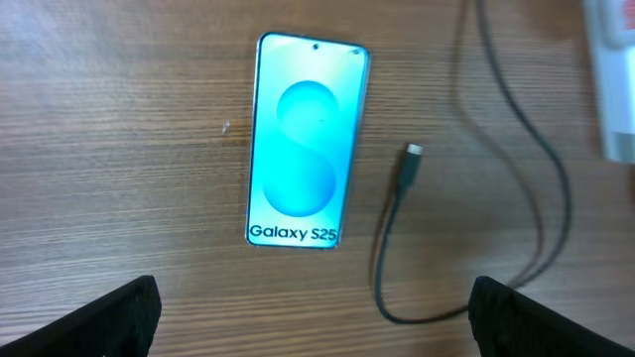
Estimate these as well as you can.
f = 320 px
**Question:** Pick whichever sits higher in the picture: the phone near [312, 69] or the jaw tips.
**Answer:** the phone near [312, 69]

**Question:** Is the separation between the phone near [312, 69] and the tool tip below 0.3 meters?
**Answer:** yes

